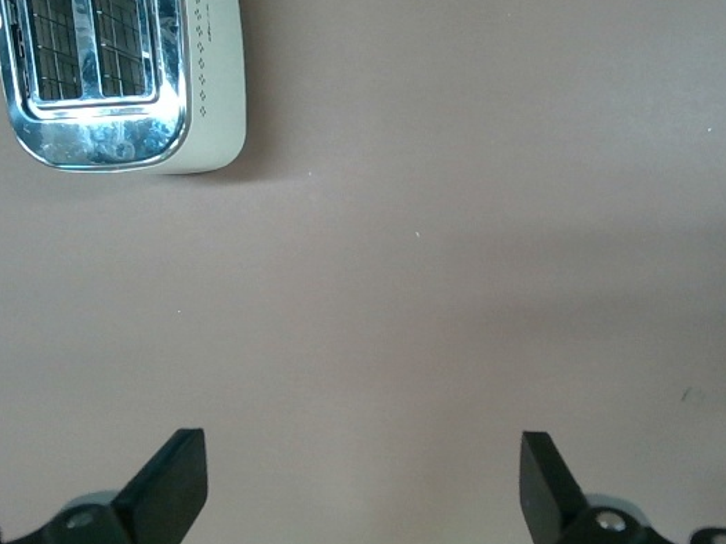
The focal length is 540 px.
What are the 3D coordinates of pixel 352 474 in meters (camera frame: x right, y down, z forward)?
(-0.012, 0.249, 0.666)

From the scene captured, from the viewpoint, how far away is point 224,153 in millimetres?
548

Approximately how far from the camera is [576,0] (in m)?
0.55

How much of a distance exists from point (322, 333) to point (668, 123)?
457mm

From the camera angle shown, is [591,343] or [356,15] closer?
[356,15]

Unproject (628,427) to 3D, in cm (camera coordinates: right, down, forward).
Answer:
(32.0, 18.7, 62.5)

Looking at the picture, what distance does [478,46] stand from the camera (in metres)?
0.57

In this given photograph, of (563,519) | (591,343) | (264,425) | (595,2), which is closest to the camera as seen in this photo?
(563,519)

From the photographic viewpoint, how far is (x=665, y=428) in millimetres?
622

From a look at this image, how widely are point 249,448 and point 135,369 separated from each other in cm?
16.7

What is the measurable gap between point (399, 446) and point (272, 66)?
0.47 m

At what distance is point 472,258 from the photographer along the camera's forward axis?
60.7cm

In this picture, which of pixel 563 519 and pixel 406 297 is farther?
pixel 406 297

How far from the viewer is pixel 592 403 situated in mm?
624

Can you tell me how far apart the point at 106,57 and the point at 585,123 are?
1.556ft

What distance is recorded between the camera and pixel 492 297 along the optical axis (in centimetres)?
61.3

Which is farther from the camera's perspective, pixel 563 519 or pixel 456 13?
pixel 456 13

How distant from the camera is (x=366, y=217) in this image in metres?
0.61

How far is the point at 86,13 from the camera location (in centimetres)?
43.7

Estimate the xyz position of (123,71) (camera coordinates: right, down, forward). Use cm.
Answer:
(-20.5, -17.2, 46.6)

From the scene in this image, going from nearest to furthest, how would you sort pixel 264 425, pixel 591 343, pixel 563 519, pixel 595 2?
pixel 563 519, pixel 595 2, pixel 591 343, pixel 264 425

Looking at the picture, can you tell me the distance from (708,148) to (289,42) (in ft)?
1.57

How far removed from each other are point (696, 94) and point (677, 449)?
1.363ft
